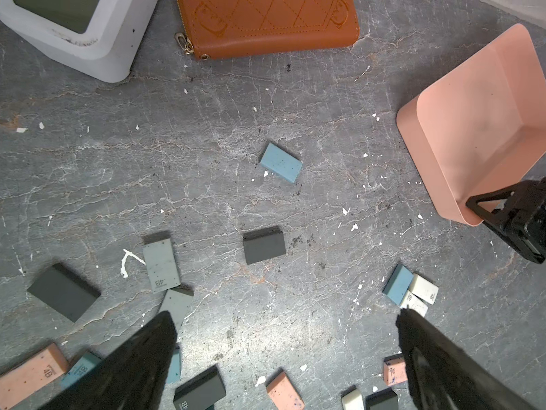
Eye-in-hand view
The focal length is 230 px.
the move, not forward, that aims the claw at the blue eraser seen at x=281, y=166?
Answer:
left by 7 mm, then up by 1 mm
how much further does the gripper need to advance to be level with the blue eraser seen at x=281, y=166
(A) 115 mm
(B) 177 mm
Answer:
(B)
